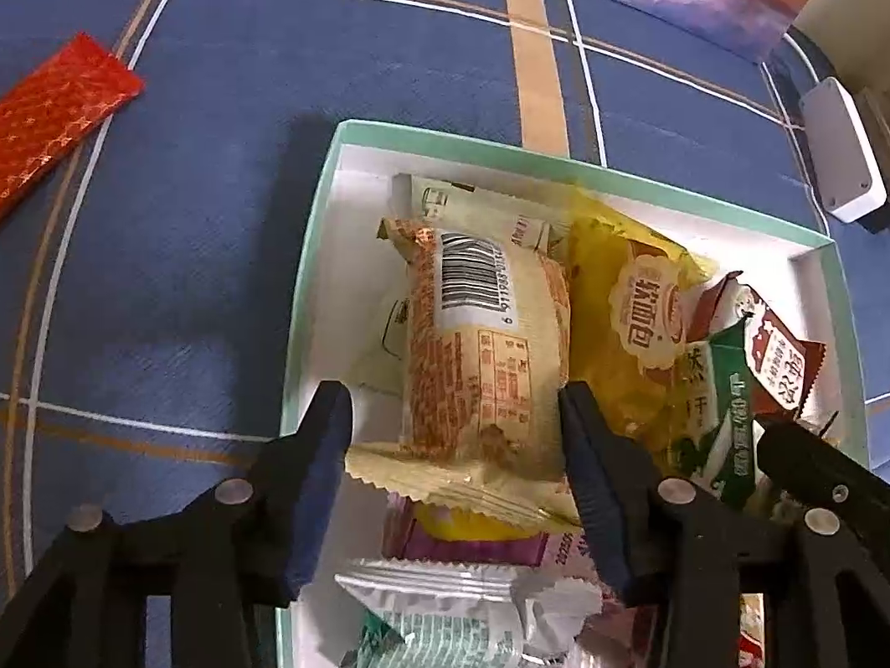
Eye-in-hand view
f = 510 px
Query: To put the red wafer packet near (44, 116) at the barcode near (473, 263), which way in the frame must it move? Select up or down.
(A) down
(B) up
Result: (A)
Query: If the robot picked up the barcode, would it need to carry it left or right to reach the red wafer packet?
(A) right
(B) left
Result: (B)
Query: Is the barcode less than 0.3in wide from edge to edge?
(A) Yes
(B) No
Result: (B)
